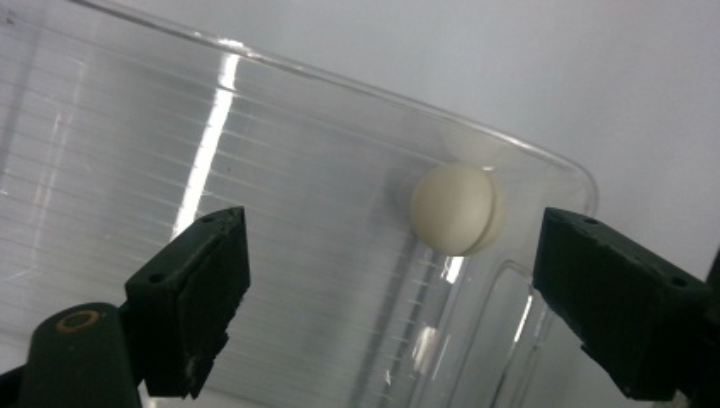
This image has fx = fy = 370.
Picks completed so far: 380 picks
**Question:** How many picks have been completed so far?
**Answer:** So far, 380 picks have been completed.

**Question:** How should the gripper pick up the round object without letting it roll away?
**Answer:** Center the jaws on either side of it and close them slowly and gently.

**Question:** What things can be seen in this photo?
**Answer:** A pale round ball, a clear plastic container, a plain light surface and two dark gripper jaws are in view.

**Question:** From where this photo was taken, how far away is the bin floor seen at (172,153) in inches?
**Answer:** 7.1 inches.

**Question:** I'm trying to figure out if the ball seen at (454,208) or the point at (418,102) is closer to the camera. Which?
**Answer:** The ball seen at (454,208).

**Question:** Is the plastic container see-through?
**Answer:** Yes, the plastic container is see-through.

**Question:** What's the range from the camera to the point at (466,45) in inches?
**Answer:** 7.0 inches.

